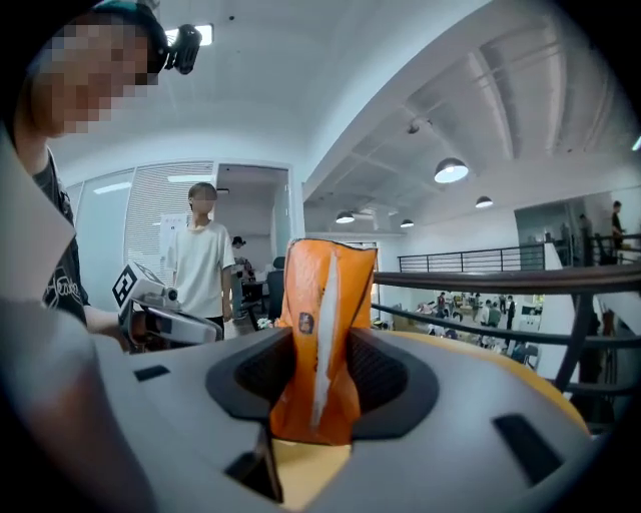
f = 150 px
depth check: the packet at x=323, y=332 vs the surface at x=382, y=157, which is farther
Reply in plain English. Probably the surface at x=382, y=157.
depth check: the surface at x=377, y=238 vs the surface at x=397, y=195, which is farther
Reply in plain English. Probably the surface at x=377, y=238.
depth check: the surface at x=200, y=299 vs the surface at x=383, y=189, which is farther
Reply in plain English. Probably the surface at x=383, y=189.
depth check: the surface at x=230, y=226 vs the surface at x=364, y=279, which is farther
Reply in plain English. Probably the surface at x=230, y=226.
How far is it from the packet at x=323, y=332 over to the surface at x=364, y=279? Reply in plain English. I get 5 cm.
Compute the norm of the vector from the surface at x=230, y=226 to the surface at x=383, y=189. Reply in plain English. Straight line: 448 cm.
